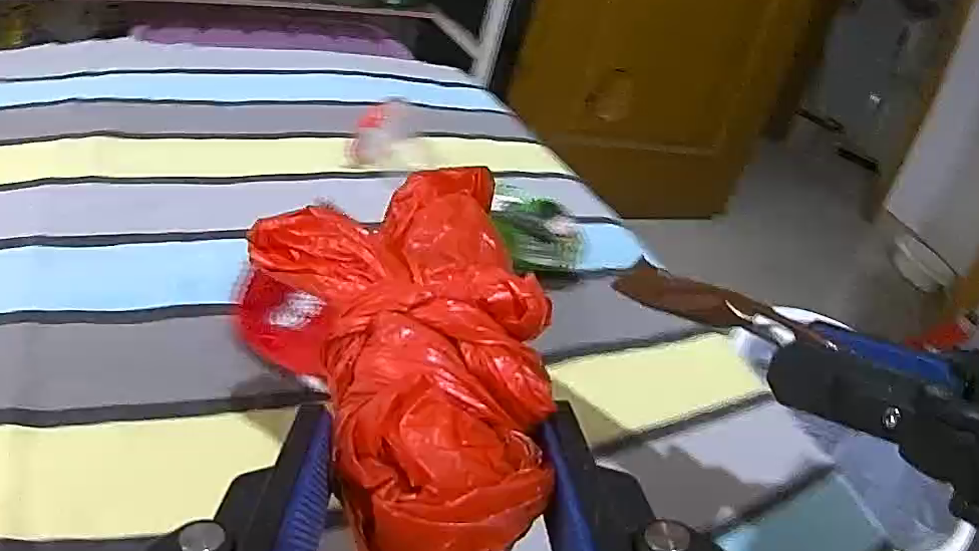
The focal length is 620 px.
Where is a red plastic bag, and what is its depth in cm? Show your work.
Position in the image: (436, 386)
Edge pixels: (334, 445), (542, 368)
Span in the image = √((542 - 334)² + (445 - 368)²) = 222 px
Actual span ≈ 4.1 cm
Depth = focal length · actual span / span in the image = 620 · 4.1 / 222 = 11.5 cm
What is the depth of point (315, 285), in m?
0.136
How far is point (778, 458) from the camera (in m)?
0.240
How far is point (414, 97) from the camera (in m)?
0.471
